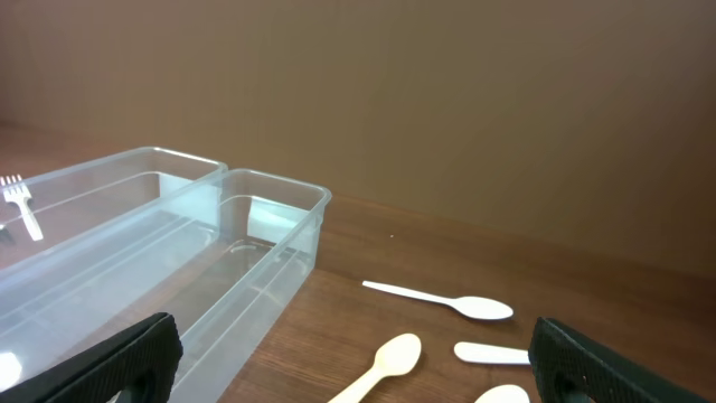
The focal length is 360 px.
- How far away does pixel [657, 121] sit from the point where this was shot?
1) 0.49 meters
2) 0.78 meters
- 1)
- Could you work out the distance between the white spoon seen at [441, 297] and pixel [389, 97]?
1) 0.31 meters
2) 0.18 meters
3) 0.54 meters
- 1)
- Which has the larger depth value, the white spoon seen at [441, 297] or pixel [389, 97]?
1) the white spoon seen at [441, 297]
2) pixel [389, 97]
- 2)
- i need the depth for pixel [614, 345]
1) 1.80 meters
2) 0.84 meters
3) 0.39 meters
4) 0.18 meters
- 3)
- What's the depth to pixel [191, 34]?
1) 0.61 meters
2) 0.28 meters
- 1)
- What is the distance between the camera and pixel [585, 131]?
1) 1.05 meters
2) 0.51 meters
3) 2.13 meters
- 2)
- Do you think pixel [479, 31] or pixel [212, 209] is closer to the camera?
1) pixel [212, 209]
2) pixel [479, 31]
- 1)
